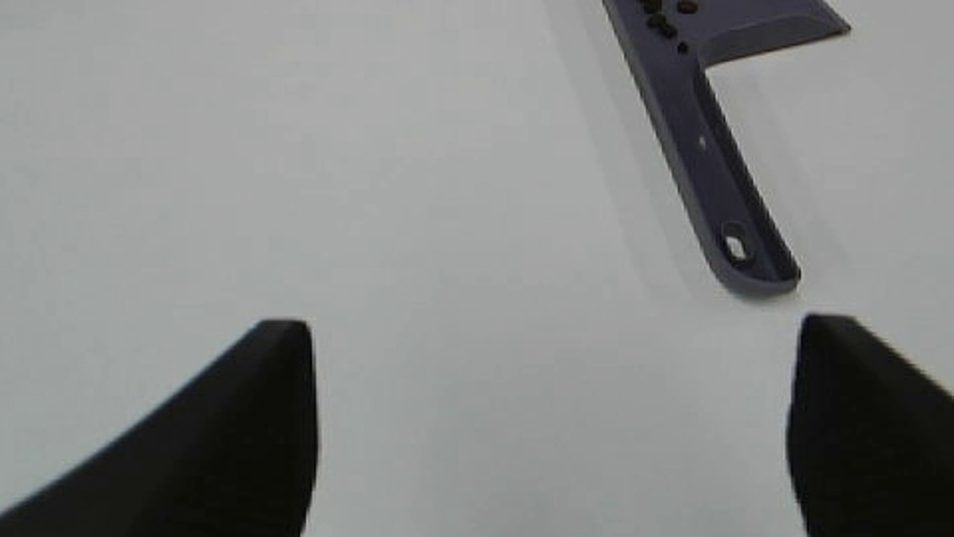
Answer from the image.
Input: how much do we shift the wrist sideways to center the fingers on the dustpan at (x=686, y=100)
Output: My estimate is 7.3 centimetres right.
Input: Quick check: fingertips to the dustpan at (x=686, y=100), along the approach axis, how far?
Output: 36.0 centimetres or so.
